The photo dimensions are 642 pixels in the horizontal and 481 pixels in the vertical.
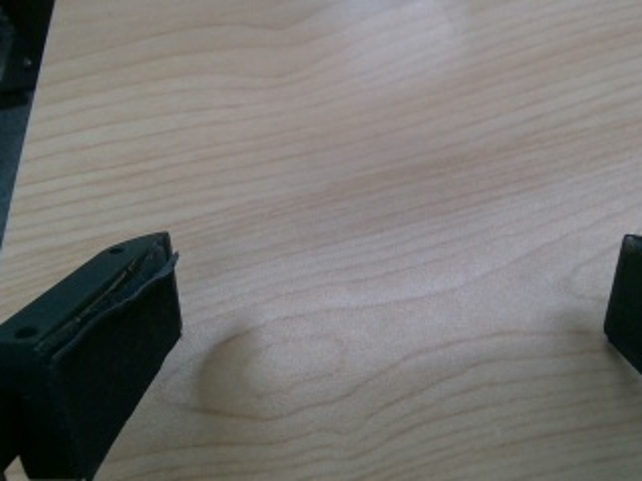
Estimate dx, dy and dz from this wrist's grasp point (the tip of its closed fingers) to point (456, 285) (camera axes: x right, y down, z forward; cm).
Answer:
(1.8, 1.0, 0.0)

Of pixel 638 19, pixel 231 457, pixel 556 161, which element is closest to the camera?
pixel 231 457

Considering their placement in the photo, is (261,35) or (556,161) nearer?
(556,161)

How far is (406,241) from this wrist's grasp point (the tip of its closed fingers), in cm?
1.1

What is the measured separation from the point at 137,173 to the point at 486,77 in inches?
4.72

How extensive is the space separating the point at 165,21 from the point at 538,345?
0.603 feet

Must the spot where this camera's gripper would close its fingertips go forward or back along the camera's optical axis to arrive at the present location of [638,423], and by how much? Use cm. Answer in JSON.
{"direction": "back", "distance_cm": 2.1}

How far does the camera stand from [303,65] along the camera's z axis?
15.8 cm

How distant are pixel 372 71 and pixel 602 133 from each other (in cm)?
7.7

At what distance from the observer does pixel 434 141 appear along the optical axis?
0.133 metres

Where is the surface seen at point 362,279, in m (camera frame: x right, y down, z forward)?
(0.011, 0.010, 0.116)

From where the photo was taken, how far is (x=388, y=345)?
0.107m

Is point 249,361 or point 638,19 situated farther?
point 638,19

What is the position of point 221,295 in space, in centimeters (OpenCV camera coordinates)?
(-2.7, 1.5, 12.1)

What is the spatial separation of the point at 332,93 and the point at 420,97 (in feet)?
0.098

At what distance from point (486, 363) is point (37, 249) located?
0.441ft

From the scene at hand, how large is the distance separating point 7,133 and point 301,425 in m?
1.347

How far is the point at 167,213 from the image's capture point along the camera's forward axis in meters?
0.137

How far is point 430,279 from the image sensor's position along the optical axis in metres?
0.113

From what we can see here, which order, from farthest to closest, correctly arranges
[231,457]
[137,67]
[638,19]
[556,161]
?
[137,67] → [638,19] → [556,161] → [231,457]

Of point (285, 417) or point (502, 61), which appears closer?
point (285, 417)

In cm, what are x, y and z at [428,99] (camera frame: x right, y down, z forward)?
(3.6, -4.7, 14.2)

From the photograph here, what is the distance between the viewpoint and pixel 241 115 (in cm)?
15.1

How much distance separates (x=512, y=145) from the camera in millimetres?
128

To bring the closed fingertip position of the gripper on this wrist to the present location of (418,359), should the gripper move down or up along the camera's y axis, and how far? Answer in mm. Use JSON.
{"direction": "down", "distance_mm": 27}

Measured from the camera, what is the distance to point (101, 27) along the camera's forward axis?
0.616ft

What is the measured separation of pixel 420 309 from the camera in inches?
4.32
